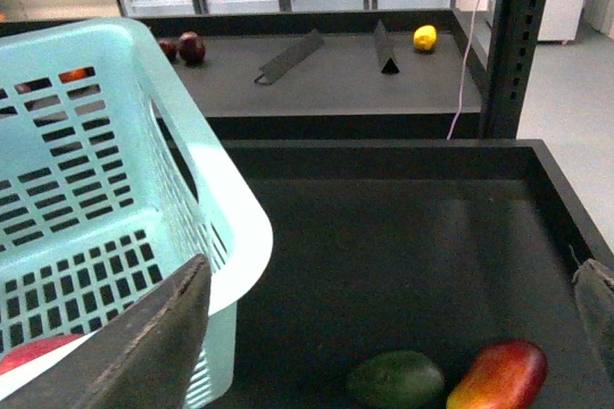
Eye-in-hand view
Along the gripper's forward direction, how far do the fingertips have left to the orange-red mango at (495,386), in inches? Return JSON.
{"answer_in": 7.7}
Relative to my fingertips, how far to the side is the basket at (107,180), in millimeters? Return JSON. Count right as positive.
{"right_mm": -236}
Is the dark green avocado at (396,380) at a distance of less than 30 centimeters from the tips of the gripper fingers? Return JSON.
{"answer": false}
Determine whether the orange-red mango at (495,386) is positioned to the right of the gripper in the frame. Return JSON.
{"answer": true}
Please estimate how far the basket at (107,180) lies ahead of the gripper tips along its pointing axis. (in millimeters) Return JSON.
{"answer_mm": 276}
